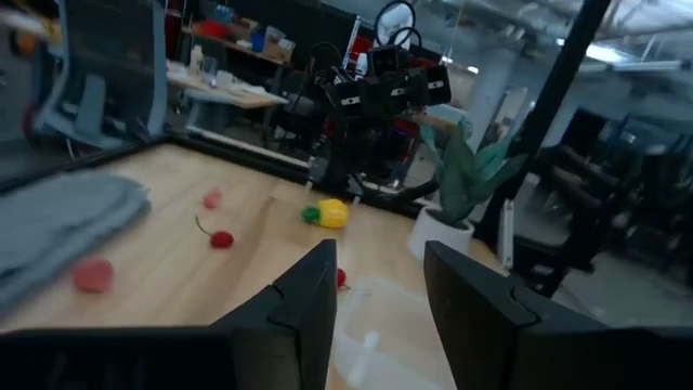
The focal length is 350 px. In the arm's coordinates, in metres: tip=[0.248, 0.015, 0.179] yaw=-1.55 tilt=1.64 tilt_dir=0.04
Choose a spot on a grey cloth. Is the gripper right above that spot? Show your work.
Grey cloth: at (66, 212)
Spot straight below the gripper: below the picture
Error right in the picture ~ -0.285 m
Error up in the picture ~ 0.262 m
Picture right, in the arm's axes = (cos(yaw), sin(yaw)) = (cos(-1.55), sin(-1.55)) = (0.021, -1.000)
Picture up, in the arm's axes = (-sin(yaw), cos(yaw)) = (1.000, 0.021)
Move = error right * picture right + error up * picture up = -0.285 * (0.021, -1.000) + 0.262 * (1.000, 0.021) = (0.256, 0.291) m
New position = tip + move = (0.248, 0.015) + (0.256, 0.291) = (0.504, 0.306) m
Distance to move = sqrt(0.256**2 + 0.291**2) = 0.388 m
Lined up (within 0.02 m)? 0.388 >= 0.02, so no
